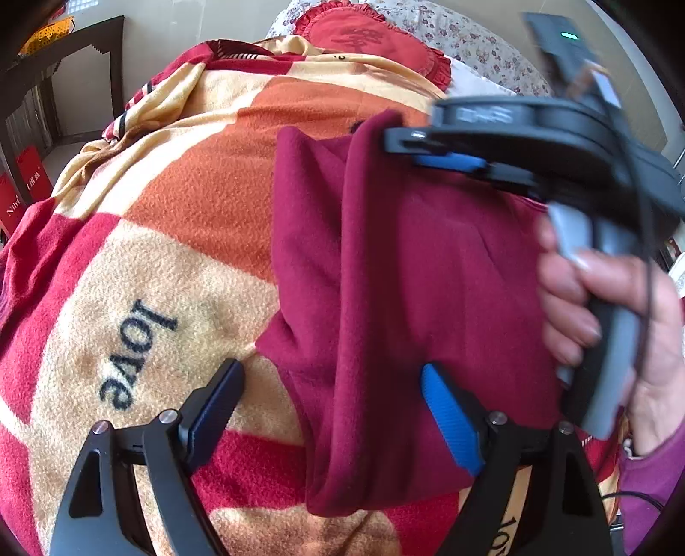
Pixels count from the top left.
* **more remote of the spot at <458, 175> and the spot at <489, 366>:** the spot at <458, 175>
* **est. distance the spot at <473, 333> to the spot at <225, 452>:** 5.3 in
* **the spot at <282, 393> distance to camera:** 4.4 in
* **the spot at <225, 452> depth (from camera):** 3.5 in
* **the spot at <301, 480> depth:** 3.7 in
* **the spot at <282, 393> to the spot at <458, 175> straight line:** 7.9 in
